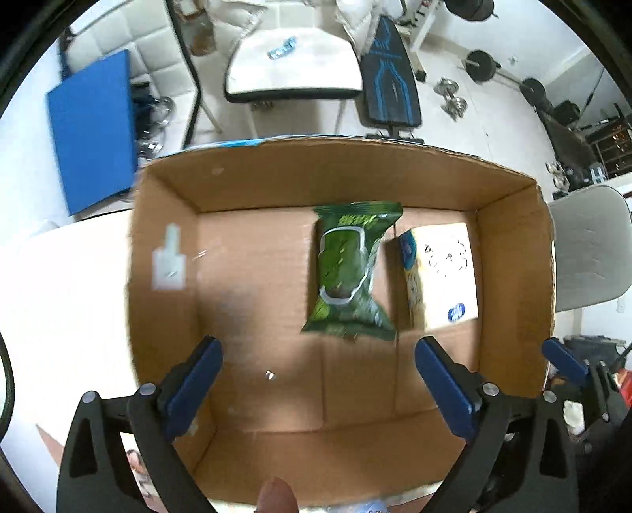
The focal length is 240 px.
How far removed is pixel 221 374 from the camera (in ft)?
0.747

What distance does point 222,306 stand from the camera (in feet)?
0.758

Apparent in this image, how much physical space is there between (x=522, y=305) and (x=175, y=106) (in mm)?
920

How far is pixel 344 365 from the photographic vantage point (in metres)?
0.241

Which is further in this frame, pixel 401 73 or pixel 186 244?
pixel 401 73

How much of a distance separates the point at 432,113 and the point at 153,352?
1.518 metres

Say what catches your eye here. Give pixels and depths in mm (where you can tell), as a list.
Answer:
- blue mat [90, 130]
- open cardboard box [165, 220]: 162 mm
- cream tissue pack [442, 276]: 204 mm
- weight bench [391, 87]: 897 mm
- green wipes pack [349, 272]: 195 mm
- white table [59, 295]

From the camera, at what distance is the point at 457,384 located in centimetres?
8.1

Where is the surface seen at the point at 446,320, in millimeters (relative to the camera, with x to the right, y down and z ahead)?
(121, 50, 202)

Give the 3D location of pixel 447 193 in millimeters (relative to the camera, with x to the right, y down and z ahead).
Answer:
(126, -72, 205)

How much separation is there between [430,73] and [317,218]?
65.19 inches

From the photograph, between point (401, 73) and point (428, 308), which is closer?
point (428, 308)

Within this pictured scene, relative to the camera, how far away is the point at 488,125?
3.619 ft

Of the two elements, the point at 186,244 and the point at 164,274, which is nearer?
the point at 164,274

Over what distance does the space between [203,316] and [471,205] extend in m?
0.320

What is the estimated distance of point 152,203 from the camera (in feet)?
0.462

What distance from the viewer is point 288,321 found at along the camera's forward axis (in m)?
0.237

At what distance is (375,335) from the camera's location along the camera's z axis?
20.7cm
